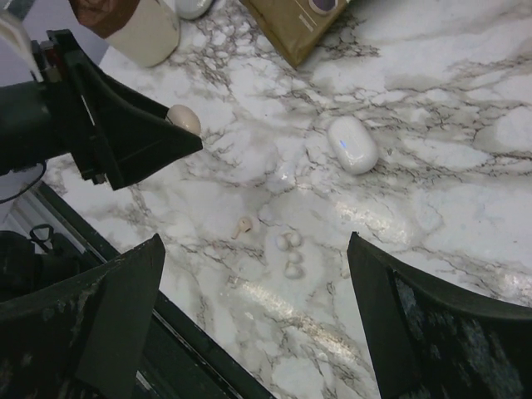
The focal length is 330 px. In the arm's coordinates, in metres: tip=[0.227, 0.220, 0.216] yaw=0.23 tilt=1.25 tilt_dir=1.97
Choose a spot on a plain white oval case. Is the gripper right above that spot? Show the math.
Plain white oval case: pixel (355, 149)
Going straight down, the gripper lands at: (358, 281)
Error right in the image ≈ 0.016 m
Error up in the image ≈ 0.127 m
Image right, in the arm's axes = (cos(yaw), sin(yaw)) = (cos(0.23), sin(0.23)) = (0.974, 0.228)
Image up, in the arm's axes = (-sin(yaw), cos(yaw)) = (-0.228, 0.974)
Move = error right * image right + error up * image up = 0.016 * (0.974, 0.228) + 0.127 * (-0.228, 0.974) = (-0.013, 0.127) m
New position = tip + move = (0.227, 0.220) + (-0.013, 0.127) = (0.214, 0.347) m
Length of the move = sqrt((-0.013)^2 + 0.127^2) = 0.128 m
Lined up (within 0.02 m)? 0.128 >= 0.02, so no
